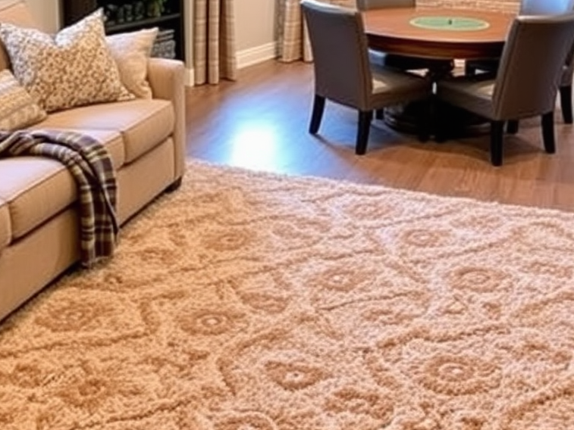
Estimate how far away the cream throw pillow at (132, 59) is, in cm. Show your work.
Endpoints: (136, 30), (136, 98)
Physical size ≈ 32.9 cm
Apparent size = 98 − 30 = 68 px
Focal length ≈ 880 px
Depth = focal length × physical size ÷ apparent size = 880 × 32.9 ÷ 68 = 425.8 cm
